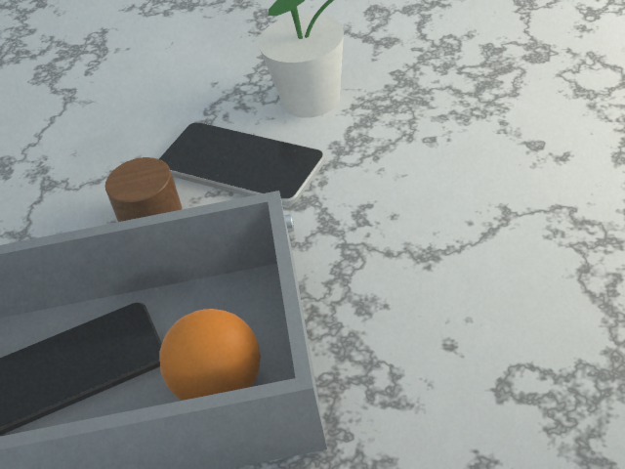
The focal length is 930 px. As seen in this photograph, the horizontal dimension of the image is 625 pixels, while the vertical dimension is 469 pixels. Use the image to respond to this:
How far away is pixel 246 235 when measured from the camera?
0.771 m

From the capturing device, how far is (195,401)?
618 mm

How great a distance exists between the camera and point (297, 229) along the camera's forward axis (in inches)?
32.66

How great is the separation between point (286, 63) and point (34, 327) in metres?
0.335

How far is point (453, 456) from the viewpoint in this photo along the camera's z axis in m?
0.647

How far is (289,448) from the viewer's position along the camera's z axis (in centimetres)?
65.8

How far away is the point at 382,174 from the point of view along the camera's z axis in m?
0.866

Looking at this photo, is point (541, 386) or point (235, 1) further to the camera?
point (235, 1)

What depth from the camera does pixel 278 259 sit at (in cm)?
70.1

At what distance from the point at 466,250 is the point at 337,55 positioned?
244 mm

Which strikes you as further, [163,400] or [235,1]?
[235,1]

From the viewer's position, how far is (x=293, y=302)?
668 millimetres

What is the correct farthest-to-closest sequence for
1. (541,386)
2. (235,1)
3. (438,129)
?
(235,1), (438,129), (541,386)

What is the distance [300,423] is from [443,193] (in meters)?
0.288

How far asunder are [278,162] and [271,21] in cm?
26.4

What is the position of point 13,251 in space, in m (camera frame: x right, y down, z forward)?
(-0.241, 0.014, 0.747)

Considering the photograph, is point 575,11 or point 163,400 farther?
point 575,11

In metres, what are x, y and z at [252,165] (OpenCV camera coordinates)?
(-0.057, -0.066, 0.887)

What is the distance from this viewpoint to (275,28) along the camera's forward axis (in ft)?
3.038

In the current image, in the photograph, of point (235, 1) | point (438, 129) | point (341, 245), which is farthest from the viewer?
point (235, 1)

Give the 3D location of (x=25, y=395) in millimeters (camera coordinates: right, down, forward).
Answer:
(-223, 125, 723)

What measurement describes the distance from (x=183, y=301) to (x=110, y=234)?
85mm

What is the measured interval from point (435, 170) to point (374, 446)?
0.297 m
